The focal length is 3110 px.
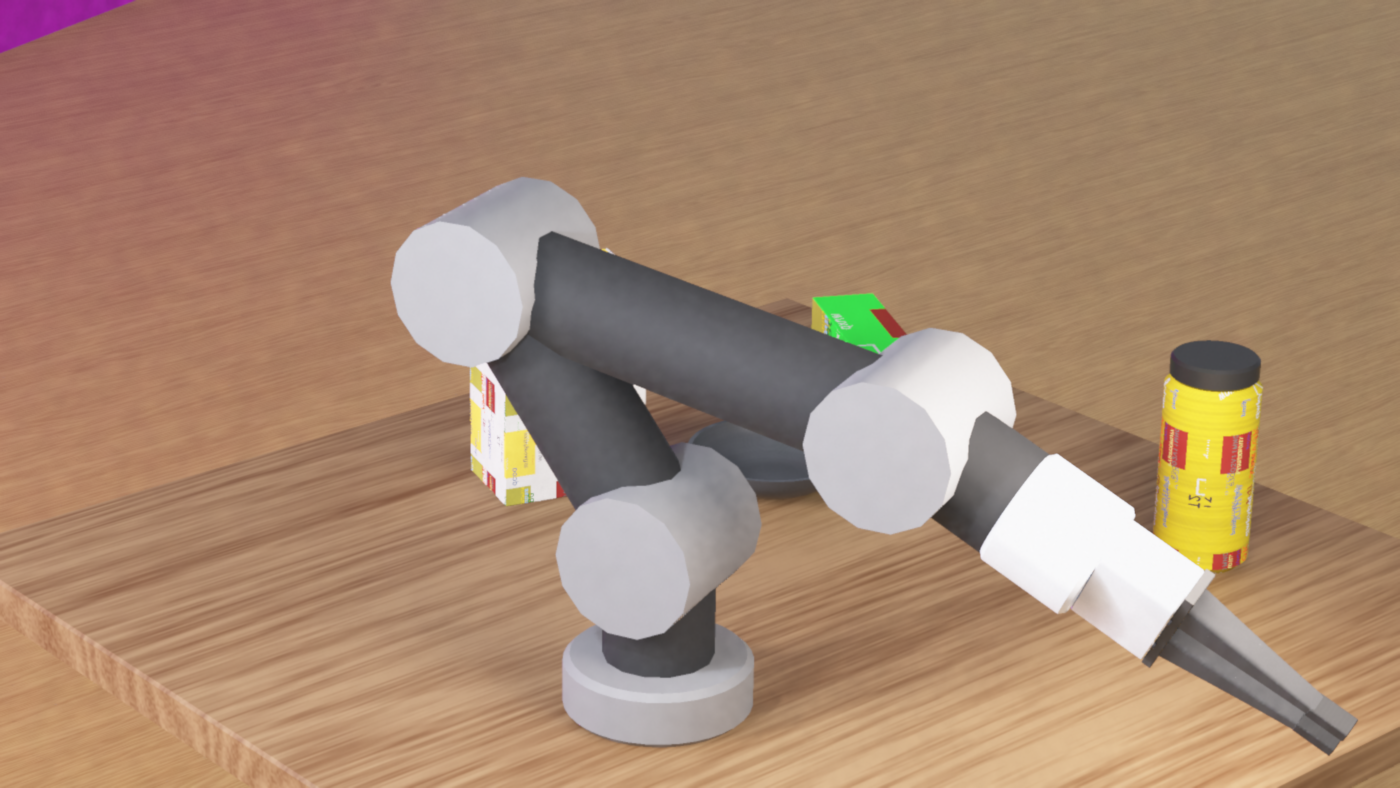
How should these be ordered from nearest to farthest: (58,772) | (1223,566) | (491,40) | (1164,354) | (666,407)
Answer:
(1223,566) → (666,407) → (58,772) → (1164,354) → (491,40)

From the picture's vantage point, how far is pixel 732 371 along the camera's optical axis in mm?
1710

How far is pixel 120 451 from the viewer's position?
4.21 meters

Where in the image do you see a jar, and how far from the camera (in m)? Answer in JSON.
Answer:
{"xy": [1208, 453], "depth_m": 1.998}

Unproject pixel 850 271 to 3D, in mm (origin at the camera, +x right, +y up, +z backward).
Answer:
(238, 194, -4930)

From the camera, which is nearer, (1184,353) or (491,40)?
(1184,353)

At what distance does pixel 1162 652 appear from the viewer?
1.69m

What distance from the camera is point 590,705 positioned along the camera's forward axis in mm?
1809

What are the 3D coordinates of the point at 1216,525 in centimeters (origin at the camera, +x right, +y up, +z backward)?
(33.5, -8.5, -201.7)

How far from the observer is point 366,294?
4798 millimetres

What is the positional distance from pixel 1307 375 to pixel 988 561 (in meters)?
2.96

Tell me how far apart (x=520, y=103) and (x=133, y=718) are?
2445 millimetres

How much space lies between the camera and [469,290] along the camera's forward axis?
1.76 m

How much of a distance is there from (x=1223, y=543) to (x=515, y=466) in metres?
0.48

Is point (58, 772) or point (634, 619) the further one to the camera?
point (58, 772)

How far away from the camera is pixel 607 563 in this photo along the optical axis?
5.835 ft

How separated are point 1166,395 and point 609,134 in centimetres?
363.7

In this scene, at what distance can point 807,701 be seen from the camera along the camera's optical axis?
1862 mm
